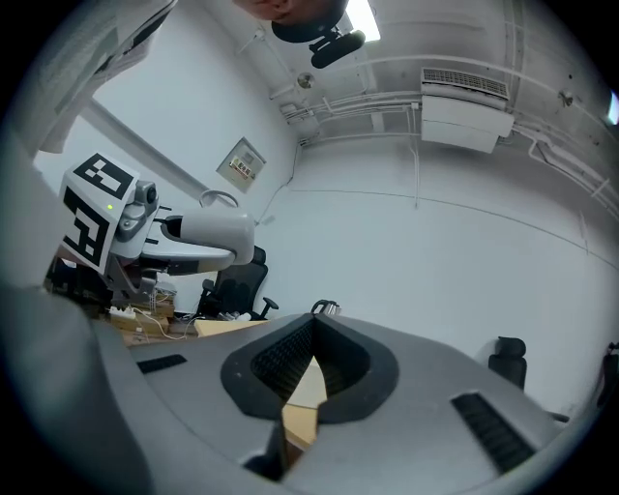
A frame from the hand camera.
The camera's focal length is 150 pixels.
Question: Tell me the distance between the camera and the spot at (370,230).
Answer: roughly 4.2 ft

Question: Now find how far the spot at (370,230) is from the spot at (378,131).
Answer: roughly 5.0 ft

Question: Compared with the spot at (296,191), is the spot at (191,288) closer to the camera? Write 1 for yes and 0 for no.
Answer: 1

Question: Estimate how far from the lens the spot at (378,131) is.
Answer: roughly 5.4 ft

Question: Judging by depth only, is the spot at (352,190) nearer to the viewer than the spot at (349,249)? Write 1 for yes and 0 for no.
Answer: 0

